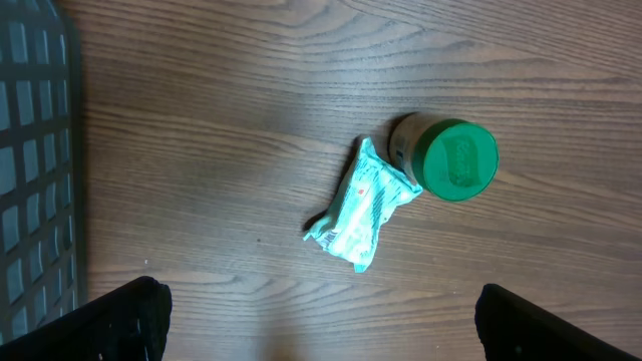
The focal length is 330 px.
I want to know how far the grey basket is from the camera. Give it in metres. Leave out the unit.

0.232

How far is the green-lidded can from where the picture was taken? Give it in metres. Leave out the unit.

0.254

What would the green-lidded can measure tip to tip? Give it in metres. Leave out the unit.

0.095

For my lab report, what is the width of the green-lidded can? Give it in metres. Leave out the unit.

0.060

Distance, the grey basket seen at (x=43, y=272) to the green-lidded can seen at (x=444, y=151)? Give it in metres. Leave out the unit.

0.310

